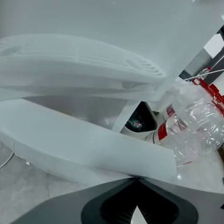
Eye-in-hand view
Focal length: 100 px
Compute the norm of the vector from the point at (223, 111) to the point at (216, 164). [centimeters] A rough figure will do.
122
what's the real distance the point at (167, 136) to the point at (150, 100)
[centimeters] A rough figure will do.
27
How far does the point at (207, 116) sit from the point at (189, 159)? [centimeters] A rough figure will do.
20
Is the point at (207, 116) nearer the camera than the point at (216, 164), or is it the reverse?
point at (207, 116)
